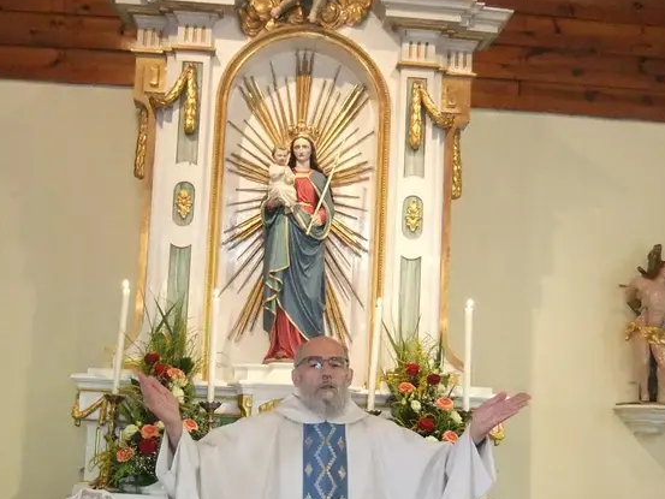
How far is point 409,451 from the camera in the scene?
569cm

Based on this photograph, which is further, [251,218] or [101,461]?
[251,218]

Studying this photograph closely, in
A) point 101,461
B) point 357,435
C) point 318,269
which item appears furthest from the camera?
point 318,269

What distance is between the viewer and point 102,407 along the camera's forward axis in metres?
7.84

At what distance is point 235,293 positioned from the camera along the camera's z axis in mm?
8895

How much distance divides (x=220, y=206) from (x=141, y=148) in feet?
2.12

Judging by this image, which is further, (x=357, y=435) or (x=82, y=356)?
(x=82, y=356)

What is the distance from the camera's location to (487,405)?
5285mm

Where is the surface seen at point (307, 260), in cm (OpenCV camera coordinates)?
(-17, 7, 880)

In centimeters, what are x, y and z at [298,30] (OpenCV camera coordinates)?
(-23, -145, 883)

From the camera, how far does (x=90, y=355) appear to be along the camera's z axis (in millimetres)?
9996

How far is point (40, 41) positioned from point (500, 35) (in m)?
3.56

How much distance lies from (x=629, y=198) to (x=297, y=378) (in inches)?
226

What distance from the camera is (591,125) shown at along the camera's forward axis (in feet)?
35.6

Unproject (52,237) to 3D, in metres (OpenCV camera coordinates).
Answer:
(-2.16, -0.09, 10.14)

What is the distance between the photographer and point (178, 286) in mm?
8505

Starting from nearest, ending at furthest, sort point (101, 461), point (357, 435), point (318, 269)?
point (357, 435)
point (101, 461)
point (318, 269)

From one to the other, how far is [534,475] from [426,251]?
2500 millimetres

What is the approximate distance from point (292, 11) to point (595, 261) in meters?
3.43

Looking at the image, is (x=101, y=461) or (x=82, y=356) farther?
(x=82, y=356)

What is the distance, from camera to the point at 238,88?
9147 mm

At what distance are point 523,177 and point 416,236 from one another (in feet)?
7.16

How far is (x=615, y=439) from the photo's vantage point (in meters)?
10.5
